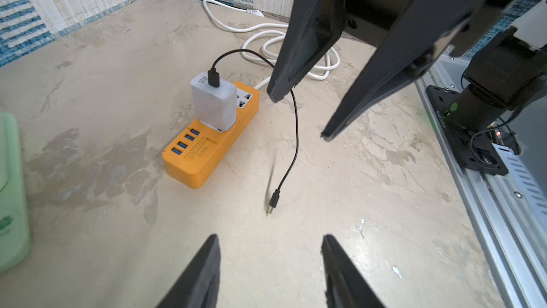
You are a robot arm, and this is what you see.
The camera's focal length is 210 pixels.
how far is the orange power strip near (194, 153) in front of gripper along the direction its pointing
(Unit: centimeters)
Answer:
13.6 centimeters
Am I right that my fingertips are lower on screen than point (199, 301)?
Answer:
no
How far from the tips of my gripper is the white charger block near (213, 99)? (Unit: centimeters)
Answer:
17.3 centimeters
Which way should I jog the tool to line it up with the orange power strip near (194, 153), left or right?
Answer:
left
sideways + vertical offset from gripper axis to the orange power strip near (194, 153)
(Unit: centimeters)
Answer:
left 8.8 centimeters, down 4.4 centimeters
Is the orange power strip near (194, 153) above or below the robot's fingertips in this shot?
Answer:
above
